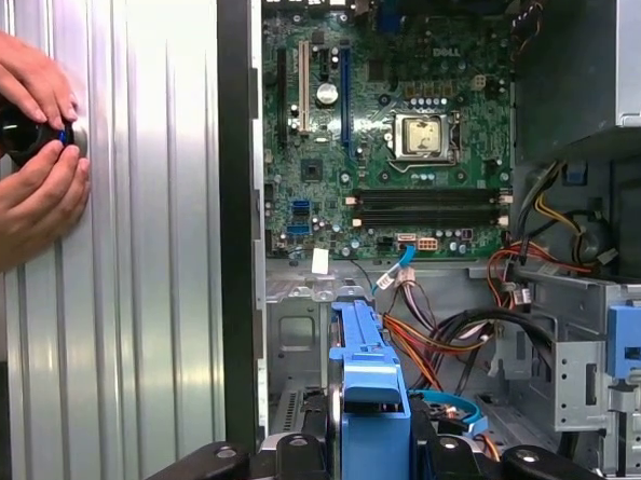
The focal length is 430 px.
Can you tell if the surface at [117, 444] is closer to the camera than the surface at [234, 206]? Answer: no
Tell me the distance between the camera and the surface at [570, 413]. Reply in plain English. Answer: About 27.6 centimeters.
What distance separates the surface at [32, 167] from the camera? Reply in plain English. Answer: Looks like 38.5 centimeters.
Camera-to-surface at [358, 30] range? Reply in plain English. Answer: Depth: 41.9 centimeters.
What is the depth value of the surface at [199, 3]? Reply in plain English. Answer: About 43.6 centimeters from the camera.
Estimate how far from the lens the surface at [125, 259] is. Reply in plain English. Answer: Approximately 43.9 centimeters.
